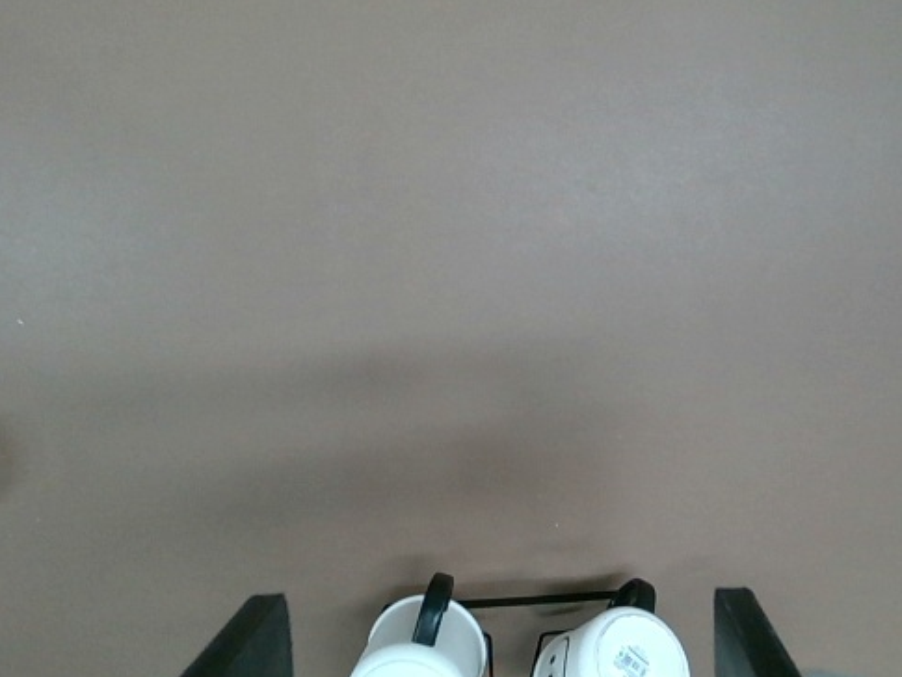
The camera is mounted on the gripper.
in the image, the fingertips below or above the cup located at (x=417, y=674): Above.
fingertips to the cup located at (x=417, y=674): 36.0 cm.
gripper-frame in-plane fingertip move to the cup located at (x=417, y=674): 7.5 cm left, 19.6 cm down.
